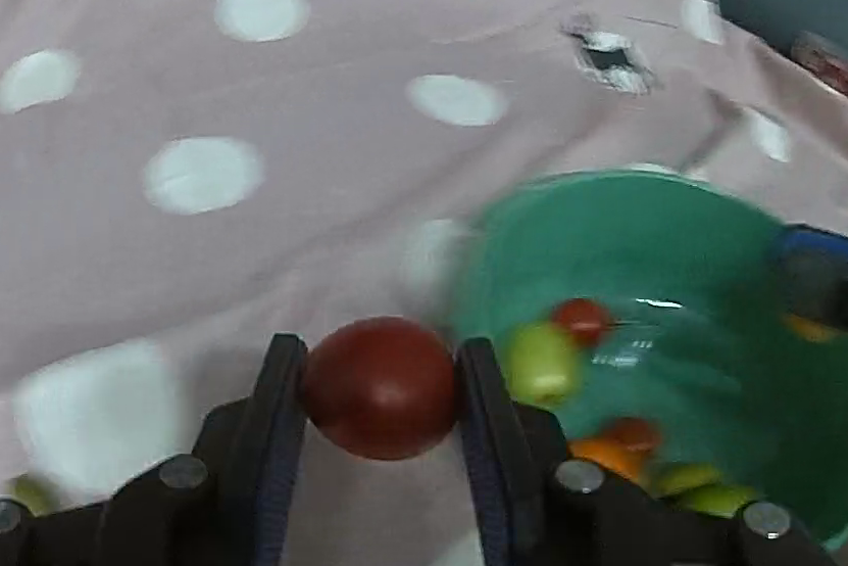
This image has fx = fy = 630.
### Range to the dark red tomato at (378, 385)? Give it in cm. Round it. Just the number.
10

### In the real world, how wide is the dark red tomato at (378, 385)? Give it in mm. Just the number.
27

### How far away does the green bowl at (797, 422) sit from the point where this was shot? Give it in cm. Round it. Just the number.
26

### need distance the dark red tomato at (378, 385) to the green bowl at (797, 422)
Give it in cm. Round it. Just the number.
27

